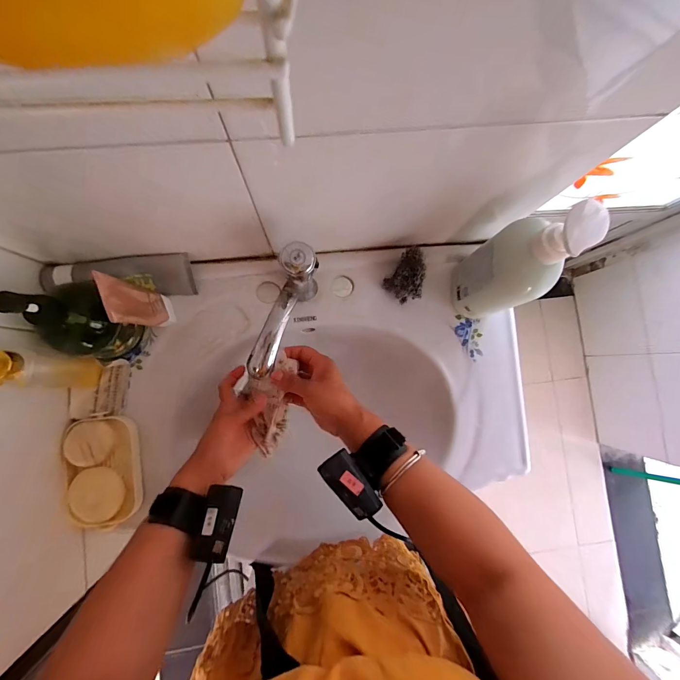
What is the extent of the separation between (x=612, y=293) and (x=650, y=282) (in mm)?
124

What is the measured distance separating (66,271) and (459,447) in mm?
562

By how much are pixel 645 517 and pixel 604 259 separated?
0.92 meters

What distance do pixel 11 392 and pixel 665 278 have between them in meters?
1.42

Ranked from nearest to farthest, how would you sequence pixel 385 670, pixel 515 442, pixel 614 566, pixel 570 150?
pixel 385 670, pixel 570 150, pixel 515 442, pixel 614 566

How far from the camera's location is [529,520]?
53.23 inches

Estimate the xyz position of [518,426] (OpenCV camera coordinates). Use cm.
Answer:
(25.6, 12.4, 48.6)

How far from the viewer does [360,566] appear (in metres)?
0.37

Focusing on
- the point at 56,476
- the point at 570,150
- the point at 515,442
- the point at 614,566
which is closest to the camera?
the point at 570,150

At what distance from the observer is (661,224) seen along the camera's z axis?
0.93m

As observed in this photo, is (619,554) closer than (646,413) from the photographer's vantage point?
No

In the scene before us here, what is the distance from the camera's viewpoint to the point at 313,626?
0.30 meters

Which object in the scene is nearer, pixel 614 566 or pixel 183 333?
pixel 183 333

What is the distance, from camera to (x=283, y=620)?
0.33m

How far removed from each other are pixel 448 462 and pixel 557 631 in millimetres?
247

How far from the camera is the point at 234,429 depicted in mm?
399

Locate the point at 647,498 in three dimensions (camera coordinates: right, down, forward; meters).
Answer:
(1.101, 0.567, 1.209)

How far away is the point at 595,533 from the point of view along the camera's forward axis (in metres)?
1.20

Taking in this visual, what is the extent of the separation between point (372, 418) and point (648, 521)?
1.45m

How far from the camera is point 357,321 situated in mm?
496

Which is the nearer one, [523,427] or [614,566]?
[523,427]

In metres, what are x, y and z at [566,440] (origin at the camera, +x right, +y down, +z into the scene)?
(0.816, 0.361, 1.215)

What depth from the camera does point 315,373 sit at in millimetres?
417
